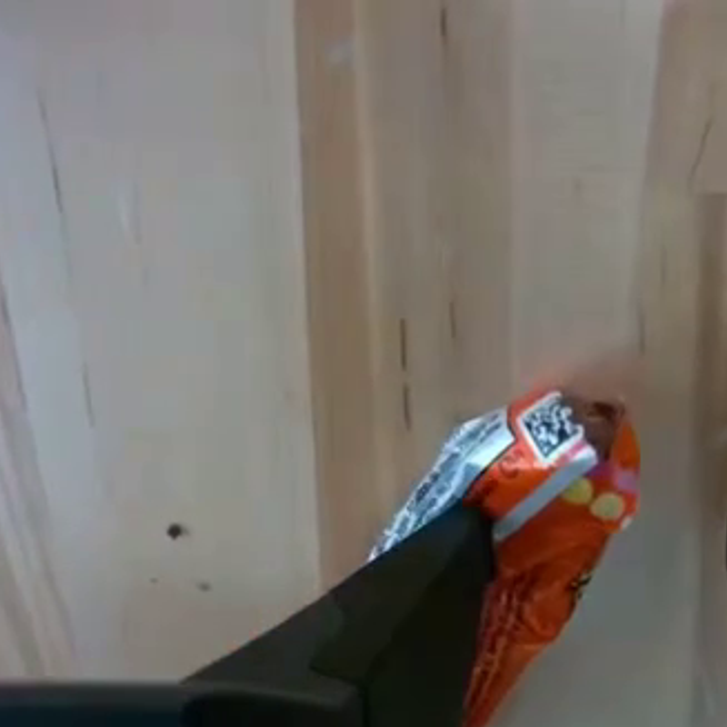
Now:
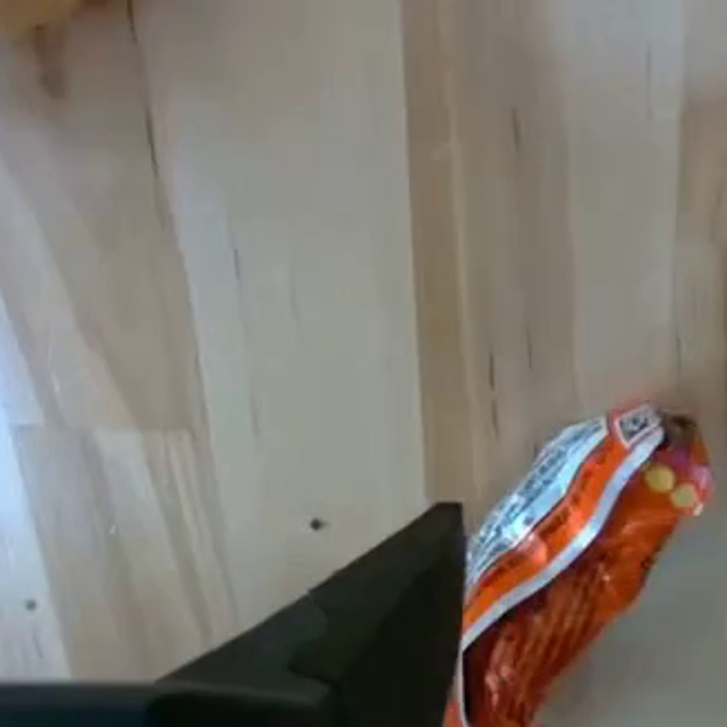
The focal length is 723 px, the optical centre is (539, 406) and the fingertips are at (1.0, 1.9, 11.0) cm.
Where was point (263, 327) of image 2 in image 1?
[97, 275]
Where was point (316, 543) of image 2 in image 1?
[175, 555]
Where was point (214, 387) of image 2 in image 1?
[32, 352]
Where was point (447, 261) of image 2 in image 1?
[348, 198]
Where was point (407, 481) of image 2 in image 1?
[292, 487]
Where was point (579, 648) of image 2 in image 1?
[495, 694]
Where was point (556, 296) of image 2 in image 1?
[489, 252]
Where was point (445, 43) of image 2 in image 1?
out of view
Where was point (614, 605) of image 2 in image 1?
[537, 638]
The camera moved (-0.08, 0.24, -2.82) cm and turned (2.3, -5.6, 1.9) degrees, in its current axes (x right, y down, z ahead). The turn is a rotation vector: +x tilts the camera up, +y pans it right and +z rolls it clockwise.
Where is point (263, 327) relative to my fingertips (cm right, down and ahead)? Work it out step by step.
Match in image 1: (97, 275)
Lens distortion: small
Corrected for the turn = (97, 275) rotated by (-2.3, 5.6, -1.9) degrees = (188, 324)
Disparity in x = 188 - 263 = -75 px
Pixels from centre = 188 - 539 = -351 px
Depth = (focal length · move right - pixels from centre · move ahead) / disparity = (723 · (-0.08) - (-351) · (-2.82)) / (-75) = (-57.84 - 989.82) / (-75) = -1047.66 / (-75) = 14.0 cm
Right of the camera = (x - centre x) · depth / focal length = (263 - 539) · 14.0 / 723 = -5.3 cm
Down from the camera = (y - centre y) · depth / focal length = (327 - 406) · 14.0 / 723 = -1.5 cm
Offset = (right, down, depth) - fingertips = (-5.3, -1.5, 14.0) - (1.0, 1.9, 11.0) = (-6.3, -3.4, 3.0) cm
Between the fingers? no
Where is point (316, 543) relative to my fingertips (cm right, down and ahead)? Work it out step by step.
Match in image 1: (175, 555)
Lens distortion: small
Corrected for the turn = (175, 555) rotated by (-2.3, 5.6, -1.9) degrees = (262, 589)
Disparity in x = 262 - 316 = -54 px
Pixels from centre = 262 - 539 = -277 px
Depth = (focal length · move right - pixels from centre · move ahead) / disparity = (723 · (-0.08) - (-277) · (-2.82)) / (-54) = (-57.84 - 781.14) / (-54) = -838.98 / (-54) = 15.5 cm
Right of the camera = (x - centre x) · depth / focal length = (316 - 539) · 15.5 / 723 = -4.8 cm
Down from the camera = (y - centre y) · depth / focal length = (543 - 406) · 15.5 / 723 = 2.9 cm
Offset = (right, down, depth) - fingertips = (-4.8, 2.9, 15.5) - (1.0, 1.9, 11.0) = (-5.8, 1.0, 4.5) cm
Between the fingers? no
